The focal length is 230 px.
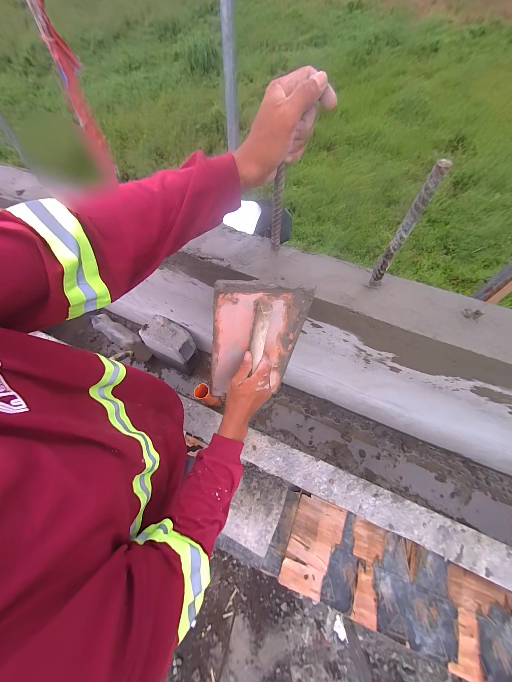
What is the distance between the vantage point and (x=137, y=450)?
34.8cm

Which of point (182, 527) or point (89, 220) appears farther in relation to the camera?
point (182, 527)

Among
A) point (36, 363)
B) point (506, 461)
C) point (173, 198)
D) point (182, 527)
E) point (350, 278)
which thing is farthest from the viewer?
point (506, 461)

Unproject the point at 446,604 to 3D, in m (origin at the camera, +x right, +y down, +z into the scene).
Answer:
(0.842, 1.162, 1.022)

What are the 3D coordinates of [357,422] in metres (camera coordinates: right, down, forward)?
(0.440, 0.346, 0.992)

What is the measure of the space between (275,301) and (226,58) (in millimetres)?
965

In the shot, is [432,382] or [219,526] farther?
[432,382]

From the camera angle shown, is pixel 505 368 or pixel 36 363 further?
pixel 505 368

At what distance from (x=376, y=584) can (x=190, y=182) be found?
1651 millimetres

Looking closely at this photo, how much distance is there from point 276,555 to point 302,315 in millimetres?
1281

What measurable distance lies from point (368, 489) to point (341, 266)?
0.63 metres

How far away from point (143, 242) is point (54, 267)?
0.343 ft

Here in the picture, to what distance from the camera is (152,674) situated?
0.19m

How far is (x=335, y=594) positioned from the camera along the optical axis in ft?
3.45

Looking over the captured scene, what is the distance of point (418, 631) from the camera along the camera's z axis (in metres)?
1.01

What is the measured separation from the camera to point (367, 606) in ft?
3.35

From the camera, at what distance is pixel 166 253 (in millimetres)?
342

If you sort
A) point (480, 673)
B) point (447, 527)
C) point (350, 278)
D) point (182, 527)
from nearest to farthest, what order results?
1. point (182, 527)
2. point (350, 278)
3. point (447, 527)
4. point (480, 673)

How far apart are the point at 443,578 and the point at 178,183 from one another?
177.4cm

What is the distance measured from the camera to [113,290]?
345mm

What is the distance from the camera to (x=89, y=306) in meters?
0.33

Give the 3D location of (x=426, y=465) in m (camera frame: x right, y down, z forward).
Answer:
(0.676, 0.490, 0.913)

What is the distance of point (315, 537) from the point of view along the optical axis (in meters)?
1.15
